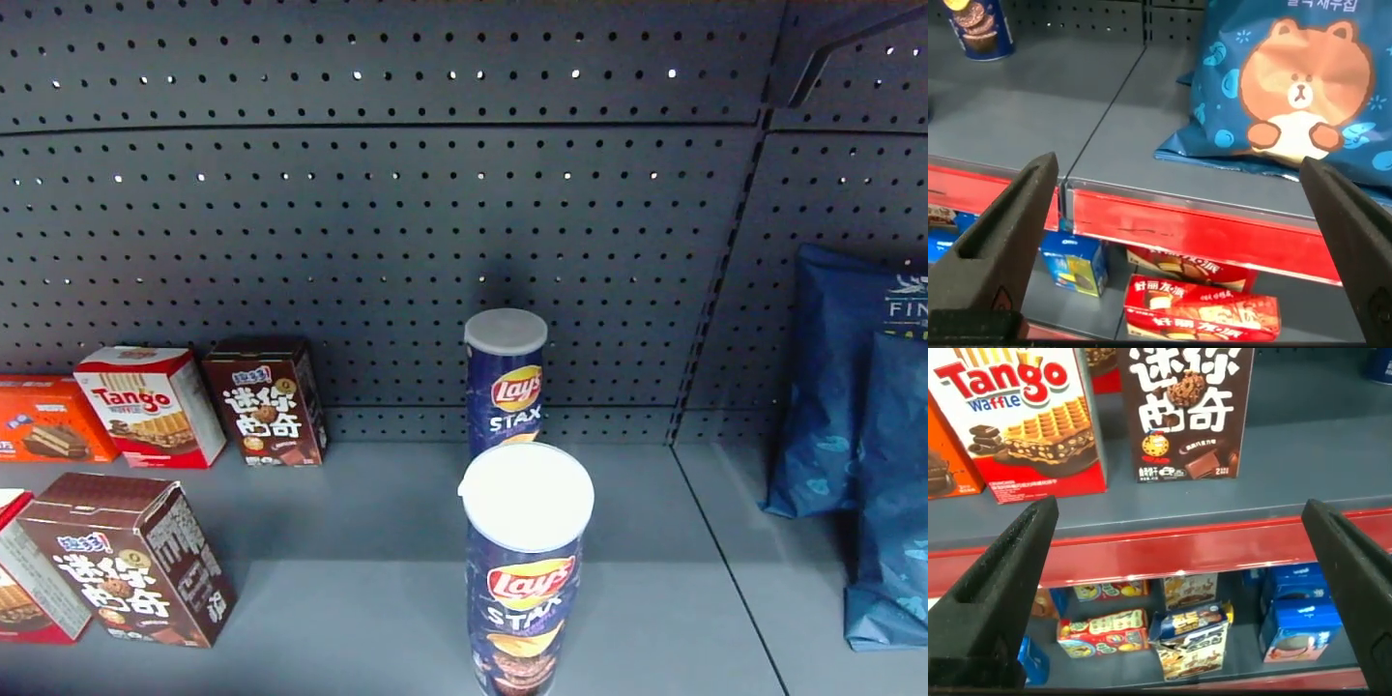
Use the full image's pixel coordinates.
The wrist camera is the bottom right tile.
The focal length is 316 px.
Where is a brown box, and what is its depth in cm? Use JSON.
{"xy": [1183, 411], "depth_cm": 23.2}
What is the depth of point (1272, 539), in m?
0.252
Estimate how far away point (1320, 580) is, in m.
0.531
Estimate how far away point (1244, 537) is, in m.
0.251
